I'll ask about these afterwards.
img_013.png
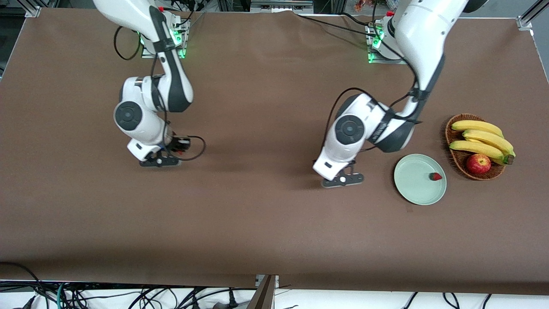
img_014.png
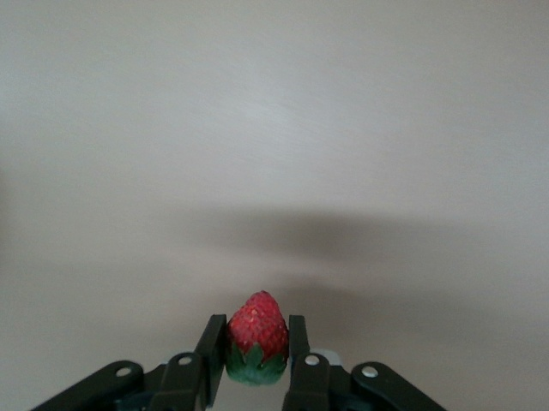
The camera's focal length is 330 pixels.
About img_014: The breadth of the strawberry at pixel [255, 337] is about 2.7 centimetres.
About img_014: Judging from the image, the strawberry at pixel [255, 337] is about 3.9 centimetres long.
